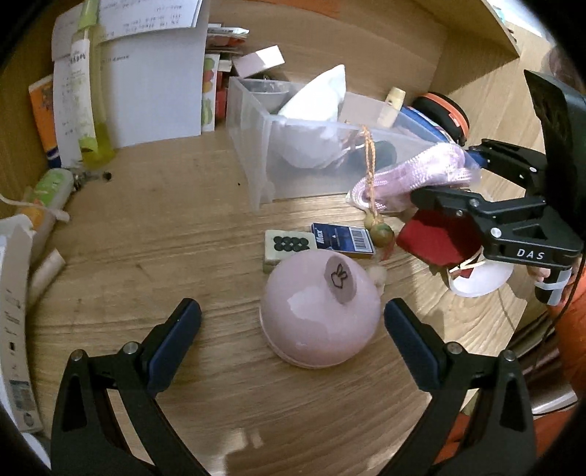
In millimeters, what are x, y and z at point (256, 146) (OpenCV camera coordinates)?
(-27, -66, 154)

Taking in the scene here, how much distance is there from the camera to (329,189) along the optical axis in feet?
0.680

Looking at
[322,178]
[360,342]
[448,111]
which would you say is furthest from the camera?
[448,111]

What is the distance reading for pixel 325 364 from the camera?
0.094 meters

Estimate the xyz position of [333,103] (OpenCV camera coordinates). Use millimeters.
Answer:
(33, -112, 163)

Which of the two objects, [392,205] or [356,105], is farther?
[356,105]

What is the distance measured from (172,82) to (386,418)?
1.176 ft

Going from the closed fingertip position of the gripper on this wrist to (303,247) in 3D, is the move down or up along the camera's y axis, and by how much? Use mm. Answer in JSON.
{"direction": "up", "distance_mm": 28}

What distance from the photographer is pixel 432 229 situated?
0.157 m

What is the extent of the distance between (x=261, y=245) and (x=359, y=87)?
1.449 feet

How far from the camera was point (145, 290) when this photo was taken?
11.7 cm

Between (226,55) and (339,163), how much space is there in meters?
0.210

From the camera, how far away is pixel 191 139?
9.69 inches

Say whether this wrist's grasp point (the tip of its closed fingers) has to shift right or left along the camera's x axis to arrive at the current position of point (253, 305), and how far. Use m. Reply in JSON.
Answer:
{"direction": "left", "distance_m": 0.024}

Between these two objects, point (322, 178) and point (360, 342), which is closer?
point (360, 342)

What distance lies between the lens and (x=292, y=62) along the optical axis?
321mm

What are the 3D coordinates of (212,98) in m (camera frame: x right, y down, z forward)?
(-0.104, -0.179, 0.237)

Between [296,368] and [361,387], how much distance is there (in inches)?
1.60

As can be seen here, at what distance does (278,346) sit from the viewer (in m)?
0.098

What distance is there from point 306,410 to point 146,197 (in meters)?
0.200

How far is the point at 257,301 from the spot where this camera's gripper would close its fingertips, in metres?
0.022

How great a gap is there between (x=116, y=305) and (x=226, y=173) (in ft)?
0.509

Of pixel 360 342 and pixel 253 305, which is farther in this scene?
pixel 253 305

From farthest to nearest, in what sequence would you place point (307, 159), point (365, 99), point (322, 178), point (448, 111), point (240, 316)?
point (448, 111) > point (365, 99) > point (322, 178) > point (307, 159) > point (240, 316)

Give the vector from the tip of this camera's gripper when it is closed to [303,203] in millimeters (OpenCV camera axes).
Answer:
(10, -65, 69)

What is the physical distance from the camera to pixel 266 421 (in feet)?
0.279

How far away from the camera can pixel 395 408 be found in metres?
0.095
